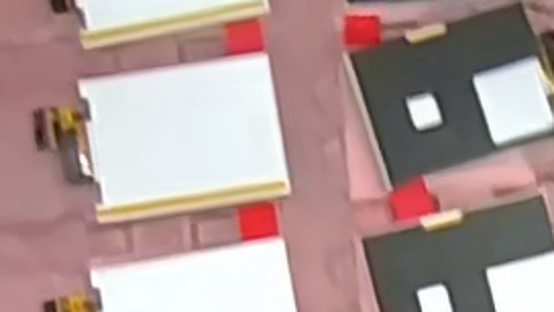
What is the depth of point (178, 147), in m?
0.274
